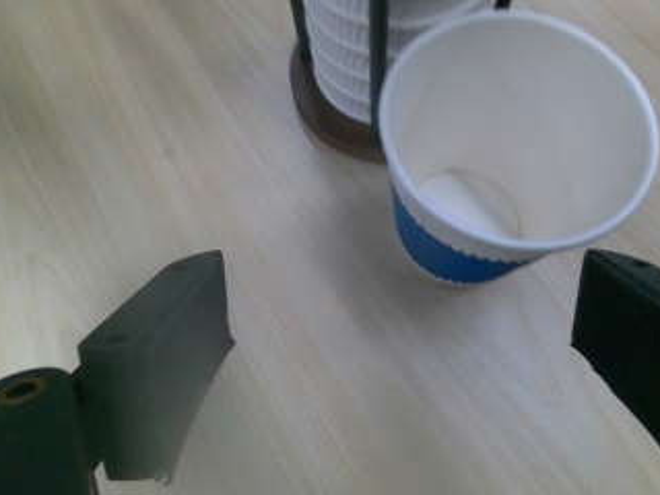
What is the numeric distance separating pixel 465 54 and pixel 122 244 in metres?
0.177

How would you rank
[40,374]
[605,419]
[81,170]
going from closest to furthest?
[40,374], [605,419], [81,170]

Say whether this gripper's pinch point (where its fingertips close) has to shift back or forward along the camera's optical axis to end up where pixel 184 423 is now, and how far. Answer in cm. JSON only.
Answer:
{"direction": "back", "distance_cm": 3.4}

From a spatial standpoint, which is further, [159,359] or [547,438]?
[547,438]

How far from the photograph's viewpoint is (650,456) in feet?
0.571

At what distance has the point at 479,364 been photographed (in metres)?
0.192

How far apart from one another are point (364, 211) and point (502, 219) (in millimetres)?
67

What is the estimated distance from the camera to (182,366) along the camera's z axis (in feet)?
0.251

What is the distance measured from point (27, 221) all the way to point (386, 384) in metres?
0.193

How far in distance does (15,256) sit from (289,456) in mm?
163

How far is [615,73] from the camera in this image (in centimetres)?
13.0

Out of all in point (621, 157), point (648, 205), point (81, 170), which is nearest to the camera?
point (621, 157)

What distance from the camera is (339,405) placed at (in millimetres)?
192

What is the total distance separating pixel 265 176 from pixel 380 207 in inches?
2.40

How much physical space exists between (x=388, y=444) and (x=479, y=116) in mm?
141

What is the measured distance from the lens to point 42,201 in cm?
23.6

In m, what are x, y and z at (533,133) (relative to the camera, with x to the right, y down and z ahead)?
(0.081, -0.046, 0.174)

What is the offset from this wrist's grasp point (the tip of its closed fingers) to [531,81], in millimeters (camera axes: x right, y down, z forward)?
(55, -65, 42)

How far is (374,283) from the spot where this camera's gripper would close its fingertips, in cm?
9.7

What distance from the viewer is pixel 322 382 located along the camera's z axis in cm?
19.6

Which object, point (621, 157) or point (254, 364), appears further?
point (254, 364)

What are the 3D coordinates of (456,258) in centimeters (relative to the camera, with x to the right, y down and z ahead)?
(4.3, 0.4, 14.8)

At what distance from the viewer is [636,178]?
0.396 ft

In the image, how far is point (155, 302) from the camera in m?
0.076

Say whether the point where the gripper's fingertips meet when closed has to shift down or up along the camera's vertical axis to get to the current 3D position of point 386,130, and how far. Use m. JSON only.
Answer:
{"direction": "up", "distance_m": 0.041}

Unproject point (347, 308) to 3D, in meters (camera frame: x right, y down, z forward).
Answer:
(0.008, 0.028, 0.205)

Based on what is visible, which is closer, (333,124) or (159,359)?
(159,359)
